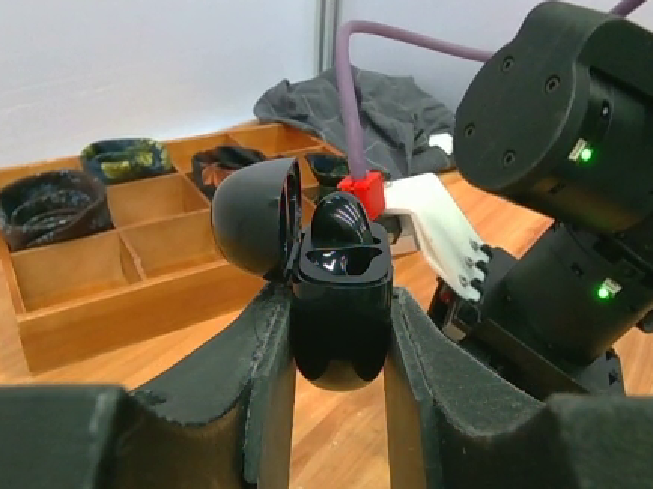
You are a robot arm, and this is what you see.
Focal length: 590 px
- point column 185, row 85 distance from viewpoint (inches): 31
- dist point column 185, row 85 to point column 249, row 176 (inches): 28
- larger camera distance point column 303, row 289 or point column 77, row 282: point column 77, row 282
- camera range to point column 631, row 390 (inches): 17
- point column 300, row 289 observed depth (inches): 4
